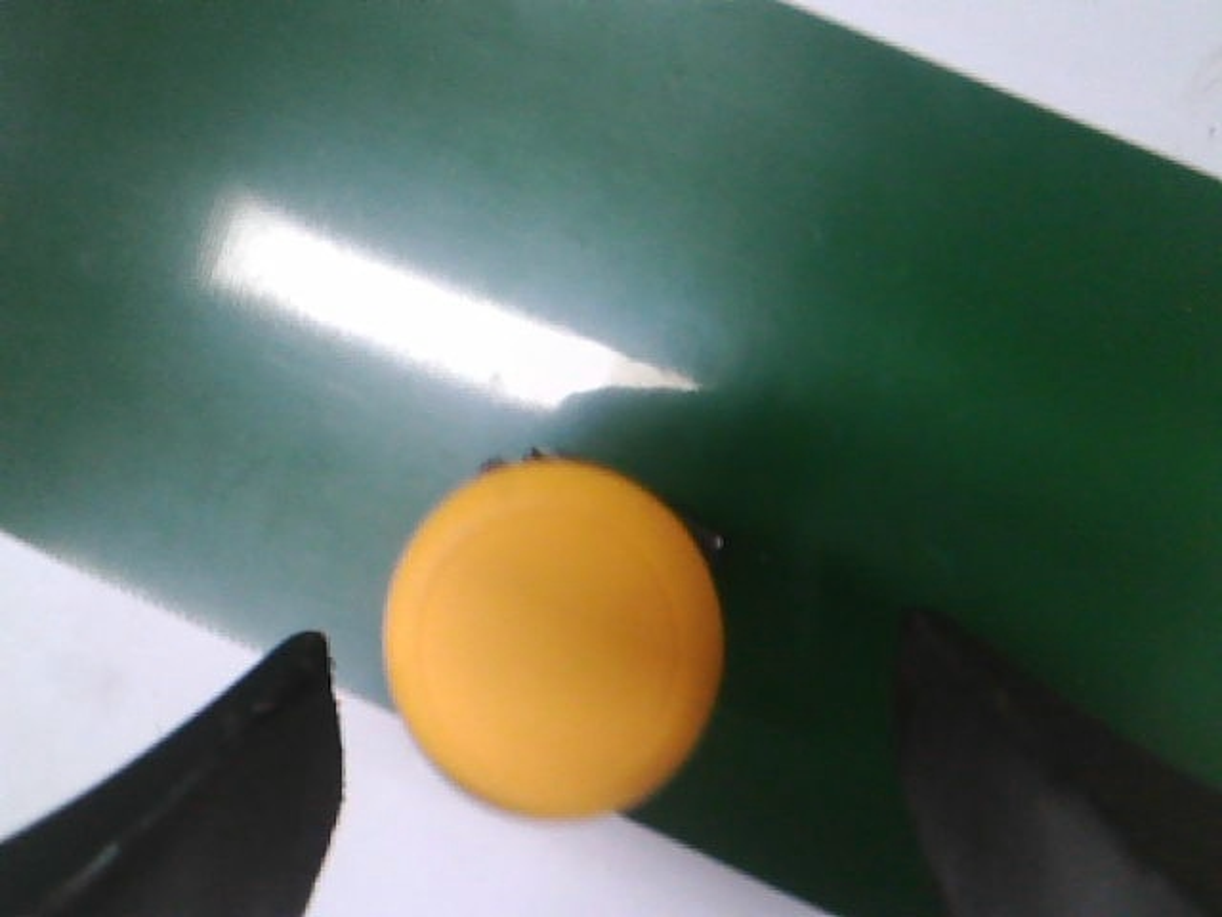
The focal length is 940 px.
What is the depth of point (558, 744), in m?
0.114
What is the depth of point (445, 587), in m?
0.118
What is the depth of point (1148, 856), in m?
0.065
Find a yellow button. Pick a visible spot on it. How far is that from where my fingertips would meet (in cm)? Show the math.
Where the fingertips would meet: at (629, 694), depth ≈ 11.7 cm
Yellow button: at (556, 637), depth ≈ 11.6 cm
Ahead = object depth − fingertip depth = 11.6 − 11.7 = -0.1 cm
Right of the fingertips ≈ -0.9 cm
Down from the fingertips ≈ -0.7 cm
Straight-line distance = √(ahead² + right² + down²) = √((-0.1)² + (-0.9)² + (-0.7)²) = 1.1 cm
